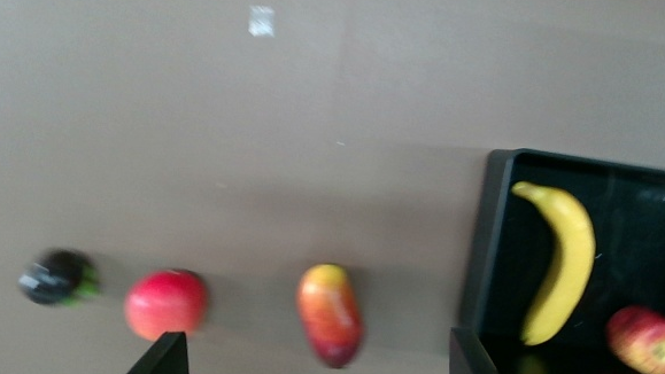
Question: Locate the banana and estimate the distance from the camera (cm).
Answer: <561, 258>, 49.9 cm

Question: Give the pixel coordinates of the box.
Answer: <489, 235>

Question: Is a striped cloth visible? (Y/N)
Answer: N.

